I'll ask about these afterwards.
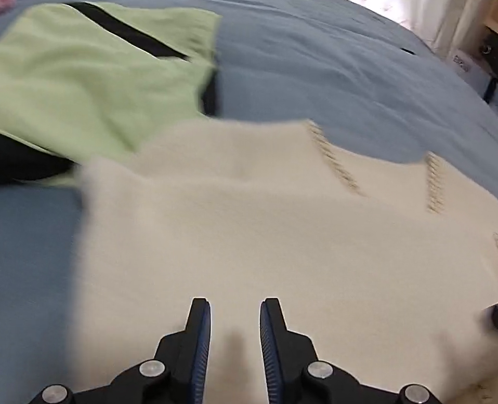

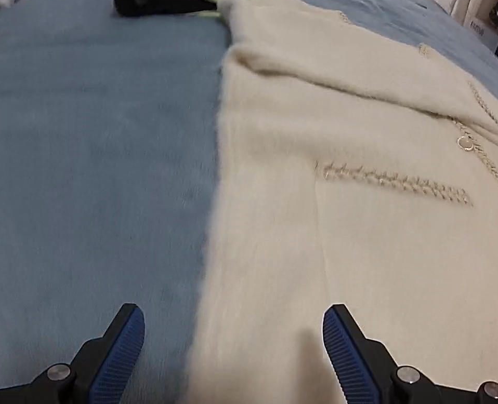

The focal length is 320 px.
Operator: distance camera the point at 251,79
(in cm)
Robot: Approximately 27.1 centimeters
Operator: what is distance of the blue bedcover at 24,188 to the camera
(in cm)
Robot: Approximately 16.8 centimeters
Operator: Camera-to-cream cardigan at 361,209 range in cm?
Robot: Approximately 19.6 centimeters
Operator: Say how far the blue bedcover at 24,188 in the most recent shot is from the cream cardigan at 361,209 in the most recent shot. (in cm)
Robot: Approximately 21.8 centimeters
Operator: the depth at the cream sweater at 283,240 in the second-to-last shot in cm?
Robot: Approximately 20.3 centimeters
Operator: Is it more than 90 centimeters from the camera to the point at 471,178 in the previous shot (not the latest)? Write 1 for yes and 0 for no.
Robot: 0
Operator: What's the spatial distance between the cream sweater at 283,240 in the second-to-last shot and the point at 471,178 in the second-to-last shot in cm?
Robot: Approximately 36.8 centimeters
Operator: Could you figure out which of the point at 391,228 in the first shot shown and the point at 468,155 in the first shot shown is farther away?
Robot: The point at 468,155 in the first shot shown
